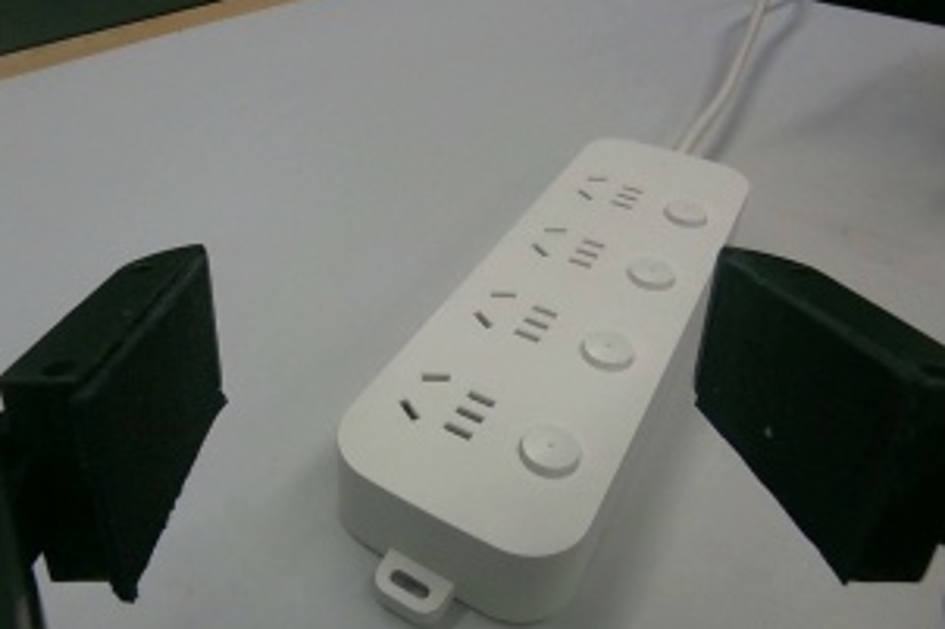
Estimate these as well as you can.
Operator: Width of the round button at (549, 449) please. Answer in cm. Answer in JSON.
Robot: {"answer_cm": 1.5}
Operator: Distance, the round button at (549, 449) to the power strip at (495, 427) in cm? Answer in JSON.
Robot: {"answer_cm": 1.5}
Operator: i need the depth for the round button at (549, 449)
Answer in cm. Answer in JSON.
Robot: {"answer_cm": 16.9}
